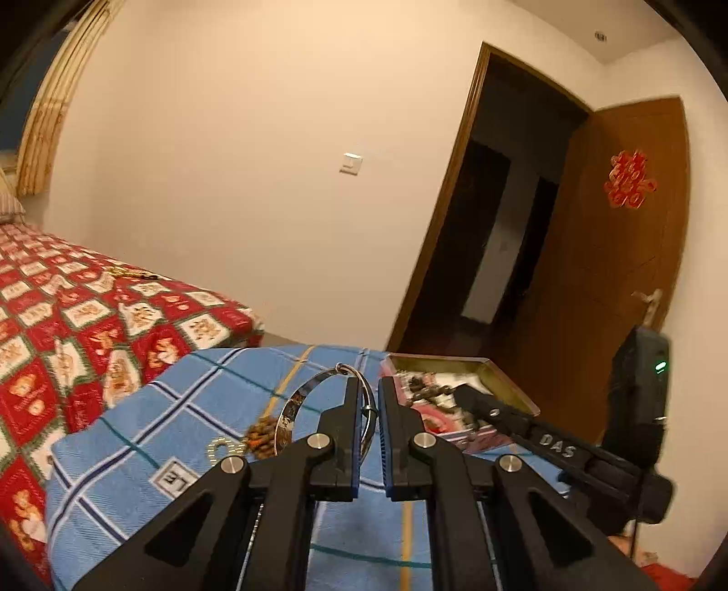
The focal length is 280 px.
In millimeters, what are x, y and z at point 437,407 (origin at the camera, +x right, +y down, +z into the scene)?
(95, 128, 361)

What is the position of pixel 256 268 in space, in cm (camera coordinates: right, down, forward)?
(-56.5, -23.4, 134.0)

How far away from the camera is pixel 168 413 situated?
0.664ft

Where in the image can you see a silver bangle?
(298, 405)

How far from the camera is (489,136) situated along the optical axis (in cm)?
246.6

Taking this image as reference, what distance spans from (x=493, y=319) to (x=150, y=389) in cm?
349.6

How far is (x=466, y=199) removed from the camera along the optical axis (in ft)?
8.944

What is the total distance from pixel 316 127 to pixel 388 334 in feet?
3.675

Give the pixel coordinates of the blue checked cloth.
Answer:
(137,432)

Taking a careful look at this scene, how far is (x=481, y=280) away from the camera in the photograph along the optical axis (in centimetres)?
304.3

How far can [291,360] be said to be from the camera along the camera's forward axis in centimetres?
36.5

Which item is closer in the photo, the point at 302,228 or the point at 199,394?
the point at 199,394

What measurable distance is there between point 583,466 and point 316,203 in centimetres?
134.5

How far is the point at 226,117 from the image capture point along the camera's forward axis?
1053 mm

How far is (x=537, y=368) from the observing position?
51.92 inches

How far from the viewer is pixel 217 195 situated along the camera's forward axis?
1.199 meters

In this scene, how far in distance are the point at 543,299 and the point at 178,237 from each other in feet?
6.941

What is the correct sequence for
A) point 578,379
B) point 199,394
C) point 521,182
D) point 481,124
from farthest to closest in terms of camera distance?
point 521,182, point 481,124, point 578,379, point 199,394

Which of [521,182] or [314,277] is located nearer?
[314,277]

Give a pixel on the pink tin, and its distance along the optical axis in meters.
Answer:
(501,387), 0.406 meters
